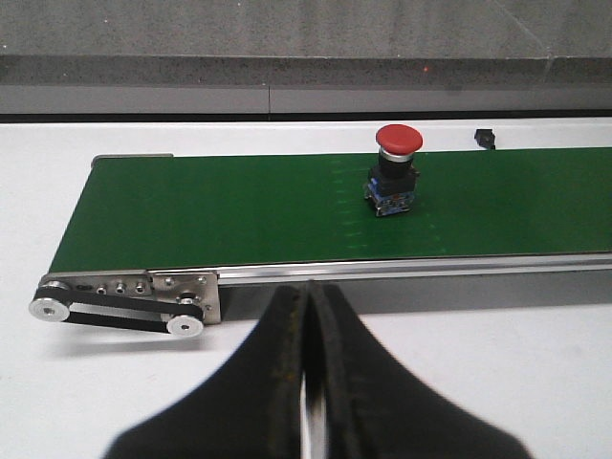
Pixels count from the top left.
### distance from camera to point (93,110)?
0.642 m

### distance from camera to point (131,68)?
0.599 m

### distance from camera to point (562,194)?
0.438 m

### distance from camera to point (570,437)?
0.344 m

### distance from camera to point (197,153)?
0.600 m

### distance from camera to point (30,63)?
0.586 m

